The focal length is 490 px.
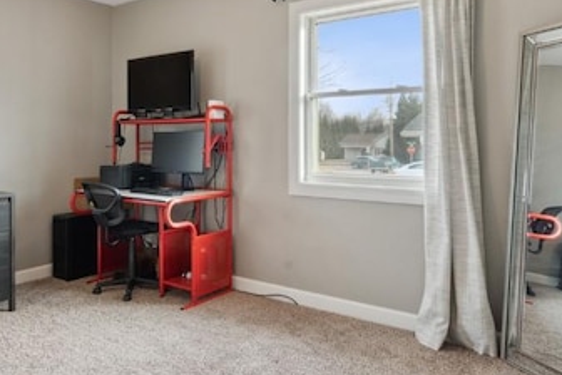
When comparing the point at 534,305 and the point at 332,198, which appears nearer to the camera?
the point at 534,305

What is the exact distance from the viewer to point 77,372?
8.21 feet

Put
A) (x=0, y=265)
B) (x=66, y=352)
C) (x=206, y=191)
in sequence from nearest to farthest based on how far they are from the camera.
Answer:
(x=66, y=352), (x=0, y=265), (x=206, y=191)

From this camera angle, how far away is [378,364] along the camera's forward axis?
278 cm

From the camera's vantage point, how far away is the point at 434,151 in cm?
297

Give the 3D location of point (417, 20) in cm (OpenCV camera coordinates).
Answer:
(87, -108, 320)

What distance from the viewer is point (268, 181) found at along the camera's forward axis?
377cm

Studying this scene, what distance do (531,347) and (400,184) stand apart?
1.11 meters

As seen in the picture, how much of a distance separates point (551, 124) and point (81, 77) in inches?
145

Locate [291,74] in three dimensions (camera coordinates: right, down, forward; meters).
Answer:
(0.07, -0.84, 3.57)

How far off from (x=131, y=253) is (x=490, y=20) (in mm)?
2909

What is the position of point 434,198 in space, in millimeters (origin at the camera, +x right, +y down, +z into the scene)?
(871, 47, 3002)

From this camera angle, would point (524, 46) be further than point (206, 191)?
No

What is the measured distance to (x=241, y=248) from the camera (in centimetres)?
394

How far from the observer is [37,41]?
3.90 m

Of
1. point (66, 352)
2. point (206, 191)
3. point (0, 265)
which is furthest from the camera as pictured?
point (206, 191)

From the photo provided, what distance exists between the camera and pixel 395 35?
10.9ft

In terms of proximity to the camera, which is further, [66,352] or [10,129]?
[10,129]

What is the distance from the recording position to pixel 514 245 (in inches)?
112

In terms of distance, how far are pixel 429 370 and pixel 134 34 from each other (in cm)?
357

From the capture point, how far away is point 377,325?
334 cm

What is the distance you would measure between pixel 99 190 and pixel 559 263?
2.80 metres

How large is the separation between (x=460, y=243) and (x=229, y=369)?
1445 mm
